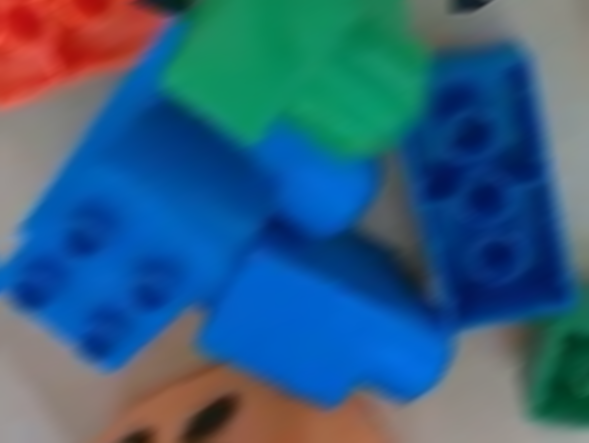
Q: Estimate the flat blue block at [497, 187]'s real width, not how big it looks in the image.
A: 1.2 inches
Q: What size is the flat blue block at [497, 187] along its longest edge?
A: 2.7 inches
